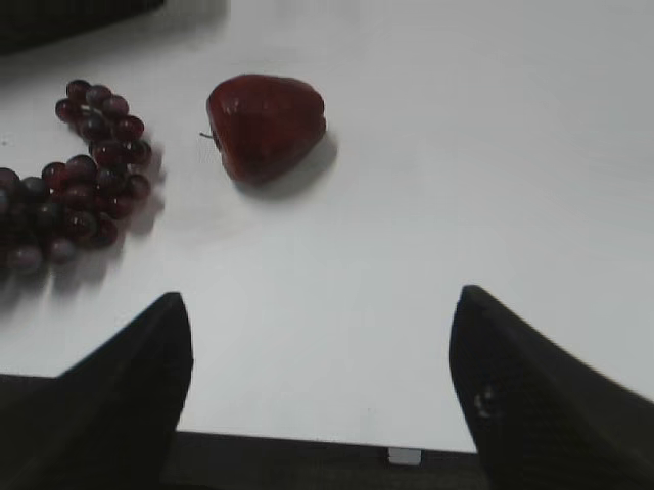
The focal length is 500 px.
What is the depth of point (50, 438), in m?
0.07
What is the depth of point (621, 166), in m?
0.37
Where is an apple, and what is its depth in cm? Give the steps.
Pixel: (265, 126)
Edges: (215, 144), (322, 98)
Apparent span = √((322 - 215)² + (144 - 98)²) = 116 px
Actual span ≈ 7.7 cm
Distance = focal length · actual span / apparent span = 500 · 7.7 / 116 = 33.2 cm
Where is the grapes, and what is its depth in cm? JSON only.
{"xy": [76, 174], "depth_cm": 31.4}
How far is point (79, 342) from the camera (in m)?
0.32
